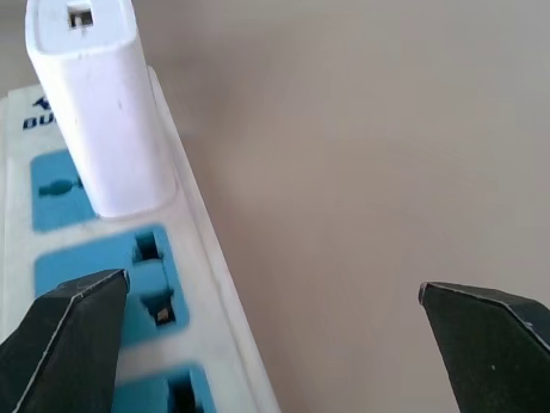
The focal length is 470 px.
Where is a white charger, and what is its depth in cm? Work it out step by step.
Location: (82, 36)
Edge pixels: (53, 109), (151, 84)
Span in pixels = √((151 − 53)² + (109 − 84)²) = 101 px
Physical span ≈ 2.4 cm
Depth = focal length × physical span / span in pixels = 470 × 2.4 / 101 = 11.2 cm
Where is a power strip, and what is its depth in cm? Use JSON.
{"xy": [185, 319], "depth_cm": 10.8}
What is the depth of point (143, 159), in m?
0.120
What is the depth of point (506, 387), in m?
0.074
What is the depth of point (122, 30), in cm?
10.7
